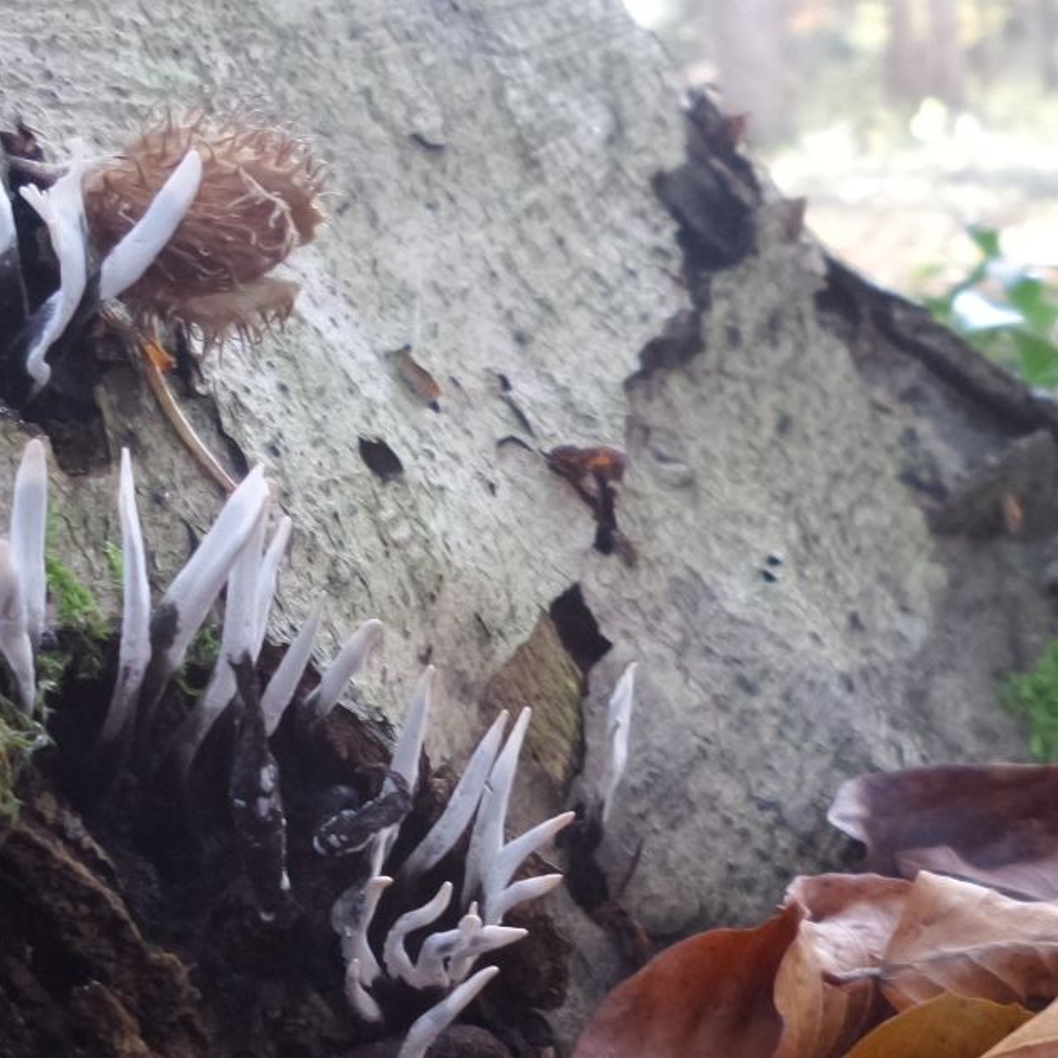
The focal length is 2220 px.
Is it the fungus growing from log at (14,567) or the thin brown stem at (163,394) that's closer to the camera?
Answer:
the fungus growing from log
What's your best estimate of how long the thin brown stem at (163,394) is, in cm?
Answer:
2 cm
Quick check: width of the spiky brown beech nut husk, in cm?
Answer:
2 cm
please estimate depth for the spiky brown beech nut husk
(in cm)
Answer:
22 cm
